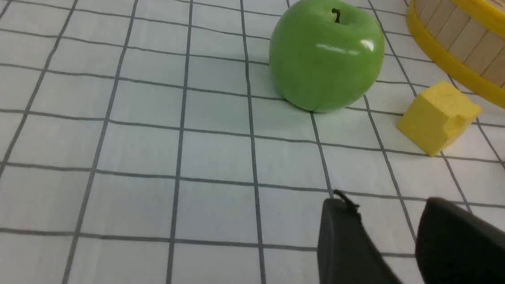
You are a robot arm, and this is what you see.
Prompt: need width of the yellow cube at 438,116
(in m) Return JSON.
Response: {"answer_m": 0.041}

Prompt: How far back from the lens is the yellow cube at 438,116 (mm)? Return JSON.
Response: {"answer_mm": 286}

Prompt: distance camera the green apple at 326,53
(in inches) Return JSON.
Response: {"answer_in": 10.3}

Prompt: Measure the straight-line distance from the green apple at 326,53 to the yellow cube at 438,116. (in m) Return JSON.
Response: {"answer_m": 0.095}

